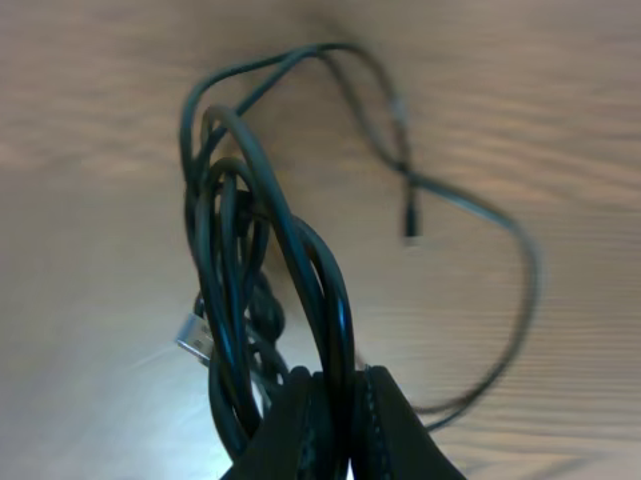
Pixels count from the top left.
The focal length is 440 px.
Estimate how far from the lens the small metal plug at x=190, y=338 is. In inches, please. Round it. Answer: It's roughly 11 inches from the lens.
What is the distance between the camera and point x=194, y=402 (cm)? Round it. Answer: 27 centimetres from the camera.
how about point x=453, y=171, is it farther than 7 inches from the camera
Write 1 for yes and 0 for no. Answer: 1
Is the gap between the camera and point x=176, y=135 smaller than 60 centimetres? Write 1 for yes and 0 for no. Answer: 1
